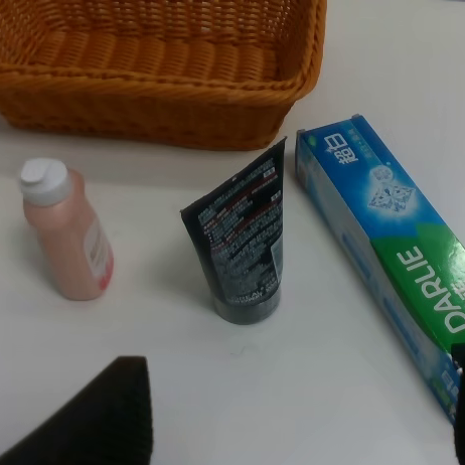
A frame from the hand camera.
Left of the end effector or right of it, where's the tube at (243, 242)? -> left
